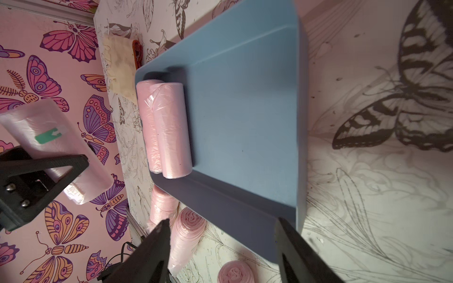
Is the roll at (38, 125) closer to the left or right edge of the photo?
Left

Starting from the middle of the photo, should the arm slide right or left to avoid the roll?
Right

